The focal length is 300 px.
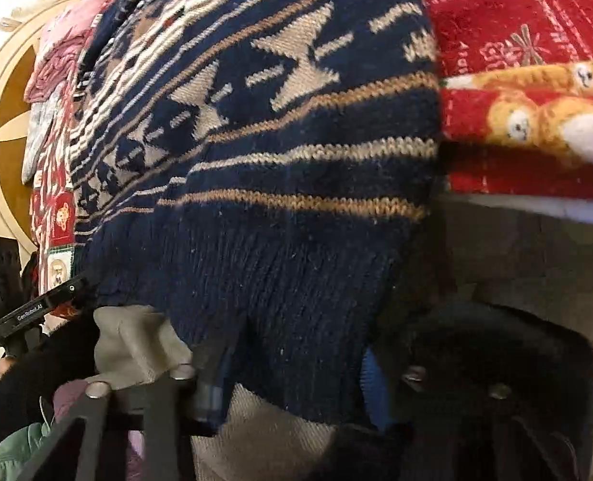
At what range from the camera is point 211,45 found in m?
0.117

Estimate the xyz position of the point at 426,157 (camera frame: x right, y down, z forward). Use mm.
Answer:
(33, -21, 67)

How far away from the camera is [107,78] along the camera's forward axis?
0.673 feet

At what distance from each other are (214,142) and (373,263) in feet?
0.313

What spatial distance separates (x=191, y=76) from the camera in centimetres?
12.9

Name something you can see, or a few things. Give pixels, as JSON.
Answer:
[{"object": "round wooden headboard", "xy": [0, 102]}]

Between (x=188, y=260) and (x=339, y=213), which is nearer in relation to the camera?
(x=339, y=213)

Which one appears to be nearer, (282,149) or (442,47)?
(442,47)

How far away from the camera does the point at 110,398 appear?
0.213ft

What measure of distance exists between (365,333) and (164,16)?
0.712 feet

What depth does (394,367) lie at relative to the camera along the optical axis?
0.074m

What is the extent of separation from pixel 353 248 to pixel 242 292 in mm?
48

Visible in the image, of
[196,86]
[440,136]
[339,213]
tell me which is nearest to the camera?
[440,136]

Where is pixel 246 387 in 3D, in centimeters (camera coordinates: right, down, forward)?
(-2.0, 5.9, 10.6)

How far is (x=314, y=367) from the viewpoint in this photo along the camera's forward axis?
0.088 m

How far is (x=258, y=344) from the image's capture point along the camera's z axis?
102 mm

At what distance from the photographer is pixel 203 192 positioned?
127 mm
